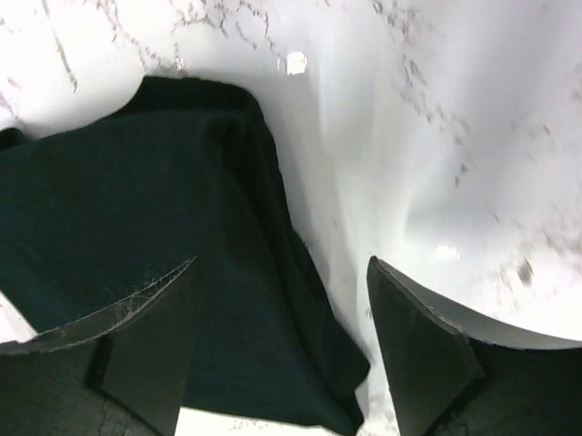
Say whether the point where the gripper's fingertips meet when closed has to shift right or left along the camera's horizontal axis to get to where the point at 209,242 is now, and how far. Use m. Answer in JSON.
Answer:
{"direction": "left", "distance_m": 0.039}

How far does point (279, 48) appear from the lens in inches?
5.62

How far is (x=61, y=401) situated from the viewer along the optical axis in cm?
5.9

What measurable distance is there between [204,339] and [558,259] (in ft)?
0.64

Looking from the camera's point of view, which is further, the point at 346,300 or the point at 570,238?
the point at 346,300

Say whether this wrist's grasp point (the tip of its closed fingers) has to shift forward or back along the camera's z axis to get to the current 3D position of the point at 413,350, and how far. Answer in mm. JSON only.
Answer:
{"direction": "back", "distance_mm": 52}

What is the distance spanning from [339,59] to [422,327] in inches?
4.01

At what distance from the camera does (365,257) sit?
181mm

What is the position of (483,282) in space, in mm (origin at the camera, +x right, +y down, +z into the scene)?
(90, 30, 164)

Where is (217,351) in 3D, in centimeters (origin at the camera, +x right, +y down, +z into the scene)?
(-4.7, 8.7, 23.3)

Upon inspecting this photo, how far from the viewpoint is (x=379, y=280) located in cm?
13.3

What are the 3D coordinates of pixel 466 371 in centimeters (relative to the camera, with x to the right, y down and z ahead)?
(3.4, 3.0, 6.8)

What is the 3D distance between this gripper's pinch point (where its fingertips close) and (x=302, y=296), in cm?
4.8

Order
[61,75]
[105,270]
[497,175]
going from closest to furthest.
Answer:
[497,175] → [61,75] → [105,270]

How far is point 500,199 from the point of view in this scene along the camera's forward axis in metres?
0.14

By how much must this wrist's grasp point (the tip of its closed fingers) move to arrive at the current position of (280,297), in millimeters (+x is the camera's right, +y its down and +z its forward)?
(-3, 21, 41)

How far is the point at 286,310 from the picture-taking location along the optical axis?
19.3 centimetres

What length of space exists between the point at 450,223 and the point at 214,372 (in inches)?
7.33

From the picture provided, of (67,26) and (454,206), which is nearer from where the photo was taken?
(454,206)

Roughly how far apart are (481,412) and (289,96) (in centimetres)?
12.8

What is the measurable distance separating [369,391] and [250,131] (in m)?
0.19

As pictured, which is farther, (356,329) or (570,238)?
(356,329)

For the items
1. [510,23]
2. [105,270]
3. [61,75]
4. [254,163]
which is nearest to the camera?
[510,23]

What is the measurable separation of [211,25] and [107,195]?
106mm

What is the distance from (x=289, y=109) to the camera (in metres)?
0.15

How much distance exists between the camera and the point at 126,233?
0.667ft

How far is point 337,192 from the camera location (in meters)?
0.17
